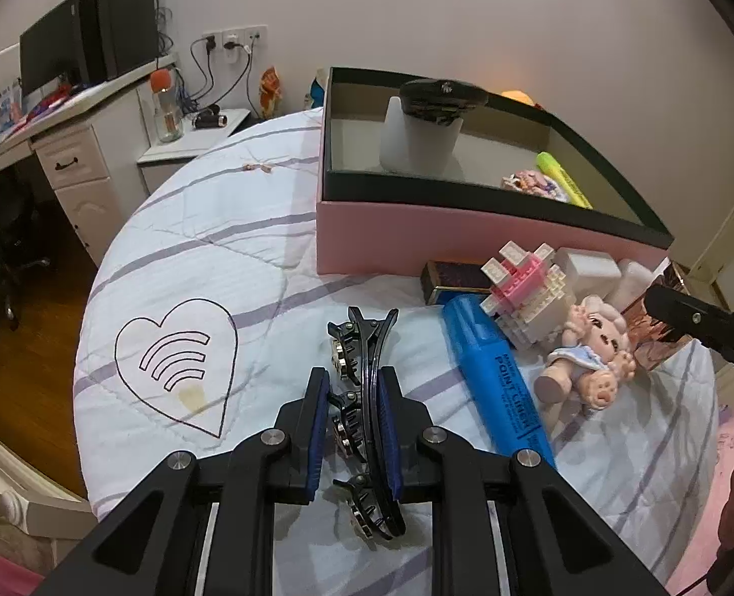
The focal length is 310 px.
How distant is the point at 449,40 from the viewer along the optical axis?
31.08 inches

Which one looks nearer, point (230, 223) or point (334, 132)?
point (230, 223)

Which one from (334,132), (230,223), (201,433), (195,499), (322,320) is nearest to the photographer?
(195,499)

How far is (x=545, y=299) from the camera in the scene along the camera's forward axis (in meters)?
0.128

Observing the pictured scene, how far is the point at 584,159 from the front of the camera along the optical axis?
0.256 meters

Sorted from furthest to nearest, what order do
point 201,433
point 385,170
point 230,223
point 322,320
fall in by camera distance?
point 385,170 → point 230,223 → point 322,320 → point 201,433

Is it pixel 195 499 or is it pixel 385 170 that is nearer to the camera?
pixel 195 499

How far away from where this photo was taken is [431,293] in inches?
5.98

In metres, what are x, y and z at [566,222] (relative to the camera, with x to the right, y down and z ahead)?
(0.111, -0.041, 0.143)

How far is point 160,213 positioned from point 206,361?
0.409ft

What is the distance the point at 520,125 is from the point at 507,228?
0.268 metres

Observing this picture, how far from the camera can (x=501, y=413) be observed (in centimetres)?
11.4

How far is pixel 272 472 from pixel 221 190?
0.191 m

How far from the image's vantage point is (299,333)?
13.5cm

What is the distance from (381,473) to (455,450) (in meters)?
0.033

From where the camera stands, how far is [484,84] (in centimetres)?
91.7

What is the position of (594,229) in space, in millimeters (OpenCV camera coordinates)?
(139, -41, 148)

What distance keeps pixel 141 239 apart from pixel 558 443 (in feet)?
0.855

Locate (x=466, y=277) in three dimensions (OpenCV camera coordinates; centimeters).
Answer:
(5.2, -1.1, 15.5)

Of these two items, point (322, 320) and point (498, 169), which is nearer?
point (322, 320)

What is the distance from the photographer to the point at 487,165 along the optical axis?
26.4 cm

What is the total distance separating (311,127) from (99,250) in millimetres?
1068

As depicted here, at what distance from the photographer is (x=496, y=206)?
13.4 cm
